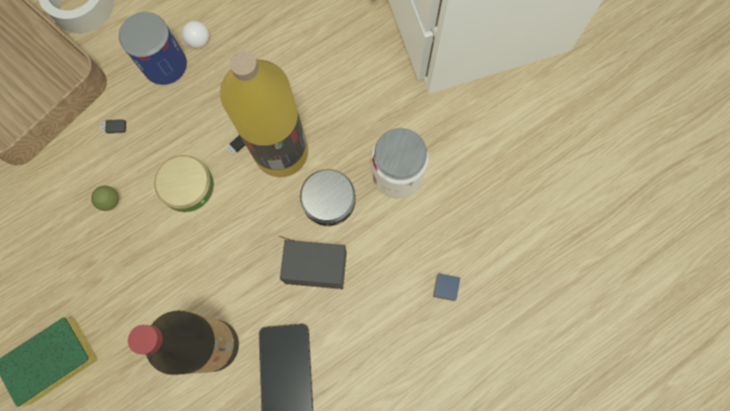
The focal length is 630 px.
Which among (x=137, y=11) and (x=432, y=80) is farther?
(x=137, y=11)

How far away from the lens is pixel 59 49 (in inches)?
41.57

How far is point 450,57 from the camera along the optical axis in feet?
3.028

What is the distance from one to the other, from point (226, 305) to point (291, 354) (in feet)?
0.411

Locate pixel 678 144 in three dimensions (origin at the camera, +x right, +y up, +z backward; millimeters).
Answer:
(503, 97, -1009)

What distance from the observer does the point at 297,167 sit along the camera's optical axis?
38.98 inches

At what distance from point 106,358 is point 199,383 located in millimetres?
144

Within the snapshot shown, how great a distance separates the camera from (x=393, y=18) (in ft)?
3.501

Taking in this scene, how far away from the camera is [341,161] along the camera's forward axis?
3.307ft

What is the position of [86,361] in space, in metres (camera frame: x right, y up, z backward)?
(-0.396, -0.222, -0.908)

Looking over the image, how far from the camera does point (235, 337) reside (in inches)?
36.44

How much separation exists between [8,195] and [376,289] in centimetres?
59.6

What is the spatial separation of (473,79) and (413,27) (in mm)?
156

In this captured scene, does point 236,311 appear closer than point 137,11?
Yes

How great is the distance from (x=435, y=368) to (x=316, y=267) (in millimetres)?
232

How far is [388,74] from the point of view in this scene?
1043 millimetres

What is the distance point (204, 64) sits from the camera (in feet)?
3.446

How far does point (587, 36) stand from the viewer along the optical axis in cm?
105.6

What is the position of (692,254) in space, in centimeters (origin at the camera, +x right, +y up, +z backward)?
(50.3, -7.5, -96.7)

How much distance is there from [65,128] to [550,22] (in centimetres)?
77.6
